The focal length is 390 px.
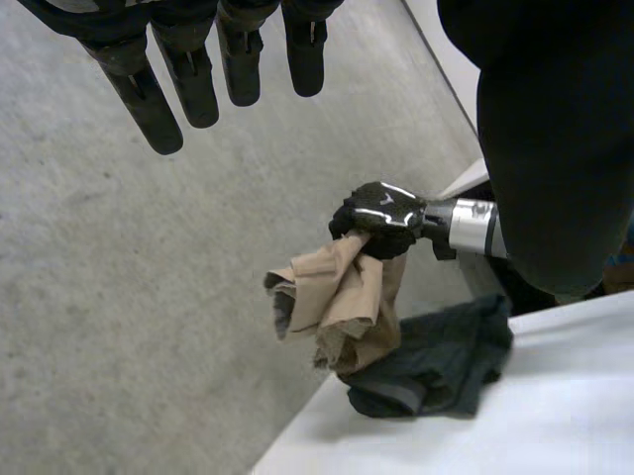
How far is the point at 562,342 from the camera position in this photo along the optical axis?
1.788ft

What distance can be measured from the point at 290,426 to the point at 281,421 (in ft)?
0.067

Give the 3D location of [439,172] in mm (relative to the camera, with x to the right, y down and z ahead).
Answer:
(578, -326, 1850)

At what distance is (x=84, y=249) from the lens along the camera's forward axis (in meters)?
0.636

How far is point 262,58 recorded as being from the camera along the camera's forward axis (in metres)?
1.176

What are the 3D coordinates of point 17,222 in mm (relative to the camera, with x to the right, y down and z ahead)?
(-455, -28, 583)

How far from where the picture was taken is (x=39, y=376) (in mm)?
535

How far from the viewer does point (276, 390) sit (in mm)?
795

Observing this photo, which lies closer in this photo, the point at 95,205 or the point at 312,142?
the point at 95,205

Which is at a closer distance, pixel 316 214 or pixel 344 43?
pixel 316 214

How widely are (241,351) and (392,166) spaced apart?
1014mm

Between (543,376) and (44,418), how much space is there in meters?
0.670

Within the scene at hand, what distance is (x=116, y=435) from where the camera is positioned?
574 mm

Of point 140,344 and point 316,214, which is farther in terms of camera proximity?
point 316,214

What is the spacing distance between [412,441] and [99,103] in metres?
0.805

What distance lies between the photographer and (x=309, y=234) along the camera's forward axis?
103.9cm

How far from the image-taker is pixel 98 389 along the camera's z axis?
579 millimetres

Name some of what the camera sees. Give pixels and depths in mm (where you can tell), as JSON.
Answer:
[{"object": "bunched tan garment", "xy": [336, 303]}, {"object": "folded dark garment", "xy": [435, 360], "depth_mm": 523}]
